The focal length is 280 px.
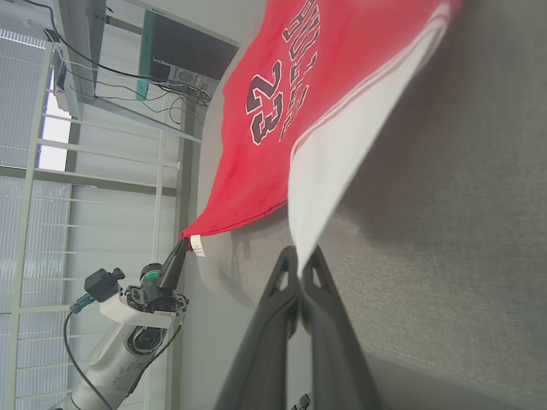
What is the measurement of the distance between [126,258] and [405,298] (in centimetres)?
219.1

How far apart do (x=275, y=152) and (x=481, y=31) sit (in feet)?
0.707

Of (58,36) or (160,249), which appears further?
(160,249)

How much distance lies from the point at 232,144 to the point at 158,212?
1809mm

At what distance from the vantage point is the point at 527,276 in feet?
0.398

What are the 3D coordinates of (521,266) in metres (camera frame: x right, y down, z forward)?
(0.119, 0.029, 0.123)

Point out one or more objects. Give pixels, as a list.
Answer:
- white sleeve (326,171)

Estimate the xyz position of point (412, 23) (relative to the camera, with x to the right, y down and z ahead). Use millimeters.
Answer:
(86, -113, 165)

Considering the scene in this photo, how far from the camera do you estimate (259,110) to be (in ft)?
1.237

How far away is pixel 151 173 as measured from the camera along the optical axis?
207.4 centimetres

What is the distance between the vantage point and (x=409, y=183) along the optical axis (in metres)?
0.172

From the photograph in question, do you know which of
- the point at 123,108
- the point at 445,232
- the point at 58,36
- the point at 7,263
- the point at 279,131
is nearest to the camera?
the point at 445,232

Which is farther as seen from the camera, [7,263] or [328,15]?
[7,263]

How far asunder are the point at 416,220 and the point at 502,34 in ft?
0.355

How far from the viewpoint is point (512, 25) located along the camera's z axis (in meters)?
0.126

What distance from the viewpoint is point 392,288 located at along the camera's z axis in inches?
7.43

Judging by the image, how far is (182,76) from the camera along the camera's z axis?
1.302m

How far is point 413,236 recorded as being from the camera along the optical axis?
171 millimetres
